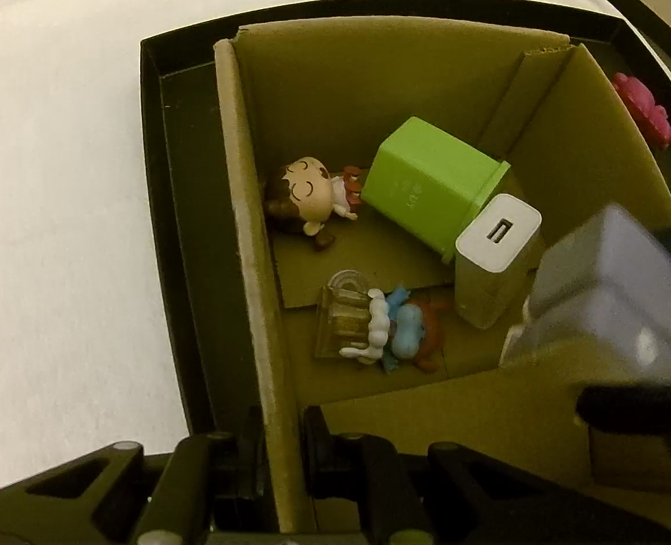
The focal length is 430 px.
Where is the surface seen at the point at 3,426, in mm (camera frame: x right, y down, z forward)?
(-174, 79, 166)

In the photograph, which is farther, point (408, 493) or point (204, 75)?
point (204, 75)

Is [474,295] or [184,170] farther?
[184,170]

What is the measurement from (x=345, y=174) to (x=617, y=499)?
7.98 inches

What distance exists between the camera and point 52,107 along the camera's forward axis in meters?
0.24

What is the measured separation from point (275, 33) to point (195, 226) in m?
0.11

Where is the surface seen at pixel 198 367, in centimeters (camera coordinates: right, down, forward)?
(-6.0, 4.1, 17.7)

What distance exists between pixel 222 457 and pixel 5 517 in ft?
0.16

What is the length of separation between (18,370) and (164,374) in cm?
8.7

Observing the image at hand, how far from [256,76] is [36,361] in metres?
0.18

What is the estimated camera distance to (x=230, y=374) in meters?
0.18

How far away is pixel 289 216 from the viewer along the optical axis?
0.19 m

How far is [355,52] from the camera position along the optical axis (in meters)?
0.15

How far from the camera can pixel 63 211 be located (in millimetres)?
211

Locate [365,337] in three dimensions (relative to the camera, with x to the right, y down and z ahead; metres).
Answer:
(0.012, 0.027, 0.174)

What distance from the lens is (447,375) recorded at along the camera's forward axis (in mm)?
188

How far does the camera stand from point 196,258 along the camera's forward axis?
0.667 feet

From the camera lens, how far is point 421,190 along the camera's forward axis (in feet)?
0.57

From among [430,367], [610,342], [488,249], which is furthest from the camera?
[430,367]

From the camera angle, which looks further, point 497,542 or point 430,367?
point 430,367

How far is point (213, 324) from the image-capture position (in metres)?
0.19

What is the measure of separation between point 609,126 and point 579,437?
14.7 cm

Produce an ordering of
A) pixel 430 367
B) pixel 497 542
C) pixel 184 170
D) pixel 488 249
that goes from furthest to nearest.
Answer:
pixel 184 170, pixel 430 367, pixel 488 249, pixel 497 542
